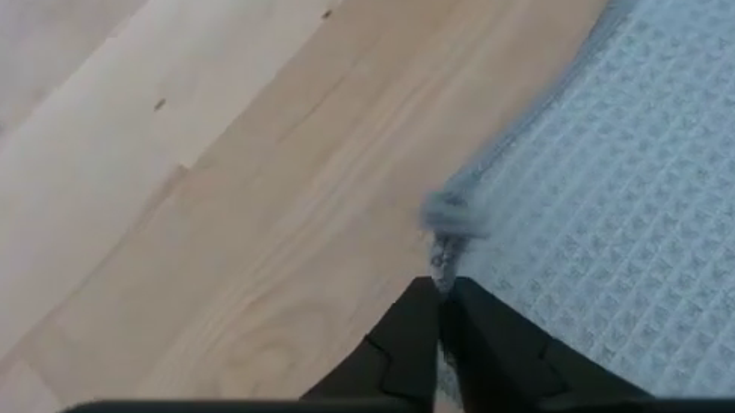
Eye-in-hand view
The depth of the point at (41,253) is 20.2 centimeters.
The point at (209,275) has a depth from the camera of 18.2 centimeters.
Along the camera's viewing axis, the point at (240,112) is 20.8 centimeters out.
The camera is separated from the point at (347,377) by 6.3 centimeters.
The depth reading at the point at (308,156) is 19.3 centimeters.
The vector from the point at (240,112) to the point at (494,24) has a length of 11.1 centimeters.
